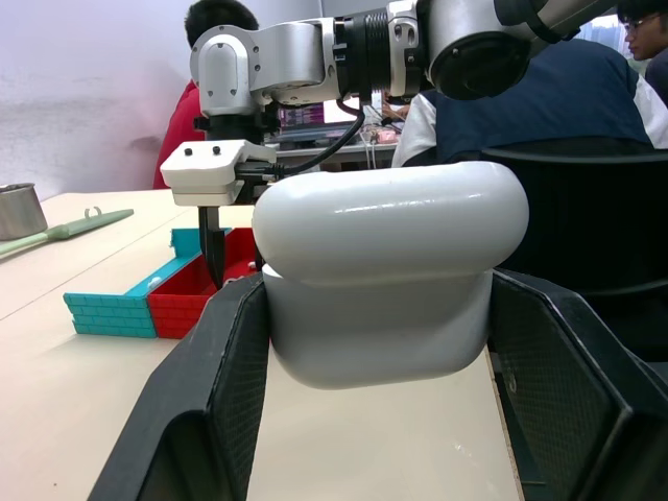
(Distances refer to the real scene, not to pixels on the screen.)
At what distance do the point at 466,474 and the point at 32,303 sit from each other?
1.403 ft

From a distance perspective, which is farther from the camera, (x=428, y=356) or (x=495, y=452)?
(x=495, y=452)

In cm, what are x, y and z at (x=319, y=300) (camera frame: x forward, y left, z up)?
(8.5, 0.2, -1.0)

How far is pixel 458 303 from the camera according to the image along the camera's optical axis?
0.086 metres

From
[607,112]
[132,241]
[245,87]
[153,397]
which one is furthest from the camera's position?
[607,112]

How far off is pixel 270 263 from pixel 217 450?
0.034 meters

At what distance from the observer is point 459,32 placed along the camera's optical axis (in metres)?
0.270

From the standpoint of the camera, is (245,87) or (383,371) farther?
(245,87)

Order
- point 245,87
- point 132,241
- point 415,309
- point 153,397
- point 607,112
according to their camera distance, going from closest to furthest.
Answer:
point 153,397, point 415,309, point 245,87, point 132,241, point 607,112

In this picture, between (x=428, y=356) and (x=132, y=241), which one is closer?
(x=428, y=356)

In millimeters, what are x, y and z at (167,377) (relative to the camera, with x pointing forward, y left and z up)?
(63, 25, -19)

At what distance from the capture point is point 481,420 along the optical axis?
8.88 inches

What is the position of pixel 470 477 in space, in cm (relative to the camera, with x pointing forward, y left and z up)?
(19.2, -6.5, -10.6)

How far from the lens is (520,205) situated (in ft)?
0.253

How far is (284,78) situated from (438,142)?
71.8 cm

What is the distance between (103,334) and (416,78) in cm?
32.4

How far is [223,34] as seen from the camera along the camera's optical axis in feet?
0.969

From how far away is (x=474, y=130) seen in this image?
0.913 meters

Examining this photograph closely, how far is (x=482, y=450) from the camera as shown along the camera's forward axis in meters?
0.207

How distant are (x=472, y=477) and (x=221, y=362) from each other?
177 millimetres

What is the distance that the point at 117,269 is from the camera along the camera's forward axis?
482 millimetres

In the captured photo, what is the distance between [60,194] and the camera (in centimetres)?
95.8

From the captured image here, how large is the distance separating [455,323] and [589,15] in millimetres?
269
